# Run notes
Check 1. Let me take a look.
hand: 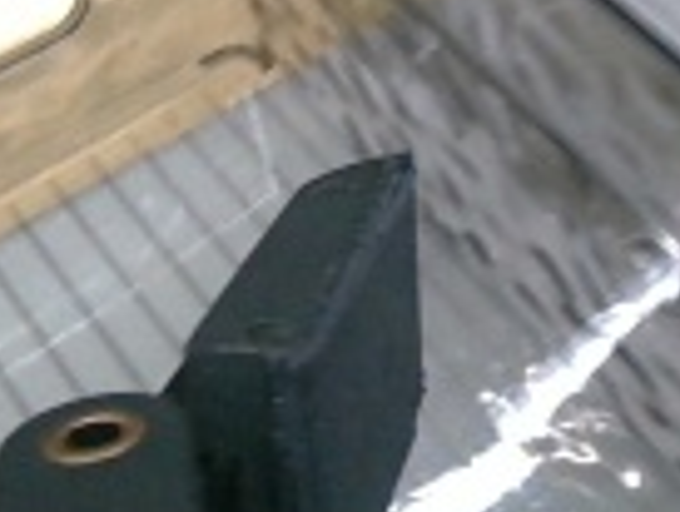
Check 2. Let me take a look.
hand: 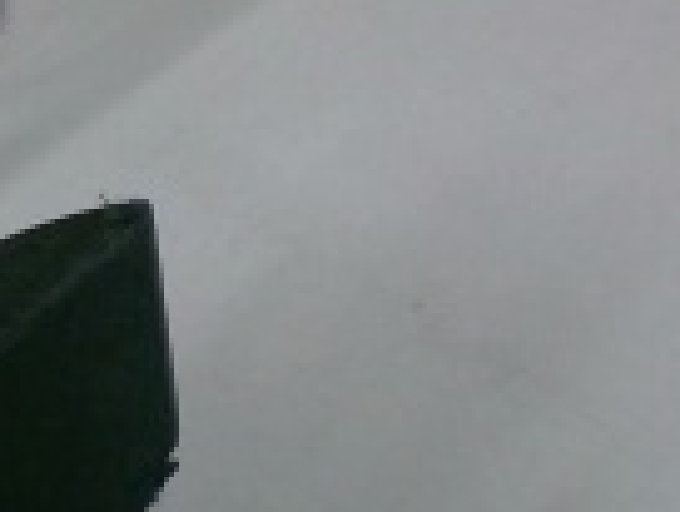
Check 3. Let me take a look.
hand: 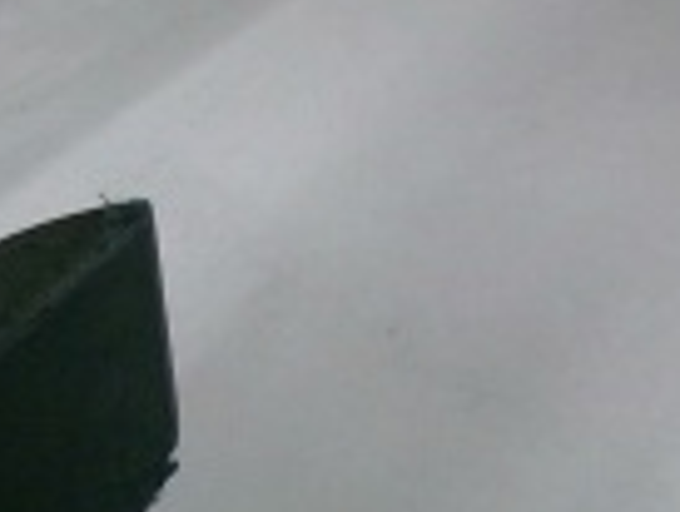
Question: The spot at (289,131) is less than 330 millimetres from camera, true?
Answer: Yes.

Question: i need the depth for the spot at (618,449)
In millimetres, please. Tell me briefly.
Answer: Looking through the camera, the spot at (618,449) is about 155 millimetres away.

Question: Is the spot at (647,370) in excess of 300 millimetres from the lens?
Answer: No.

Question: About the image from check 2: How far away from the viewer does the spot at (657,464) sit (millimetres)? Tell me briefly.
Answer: The z-distance from the camera to the spot at (657,464) is 148 millimetres.

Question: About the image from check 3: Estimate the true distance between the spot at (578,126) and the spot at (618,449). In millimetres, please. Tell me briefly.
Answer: Straight-line distance, the spot at (578,126) to the spot at (618,449): 66 millimetres.

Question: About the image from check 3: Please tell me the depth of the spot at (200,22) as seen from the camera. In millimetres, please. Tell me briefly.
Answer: The depth of the spot at (200,22) is 218 millimetres.

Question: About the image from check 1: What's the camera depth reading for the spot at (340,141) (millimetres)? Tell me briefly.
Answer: Relative to the camera, the spot at (340,141) sits at a depth of 268 millimetres.

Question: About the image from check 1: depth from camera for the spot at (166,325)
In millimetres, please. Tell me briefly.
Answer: Measured from the camera, the spot at (166,325) is 248 millimetres away.

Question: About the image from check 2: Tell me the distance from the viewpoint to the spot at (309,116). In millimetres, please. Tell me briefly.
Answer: From where the picture was taken, the spot at (309,116) is about 194 millimetres away.

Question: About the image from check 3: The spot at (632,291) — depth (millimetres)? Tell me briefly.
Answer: In camera coordinates, the spot at (632,291) has a depth of 172 millimetres.

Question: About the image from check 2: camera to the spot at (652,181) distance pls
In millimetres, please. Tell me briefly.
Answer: The spot at (652,181) appears at a camera distance of 179 millimetres.

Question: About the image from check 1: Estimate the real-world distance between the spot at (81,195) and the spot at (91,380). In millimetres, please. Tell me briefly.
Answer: The spot at (81,195) and the spot at (91,380) sit about 47 millimetres from each other.

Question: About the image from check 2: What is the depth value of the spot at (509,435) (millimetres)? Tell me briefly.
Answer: The estimated depth of the spot at (509,435) from the camera is 154 millimetres.

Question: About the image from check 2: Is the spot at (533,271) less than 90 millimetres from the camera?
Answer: No.

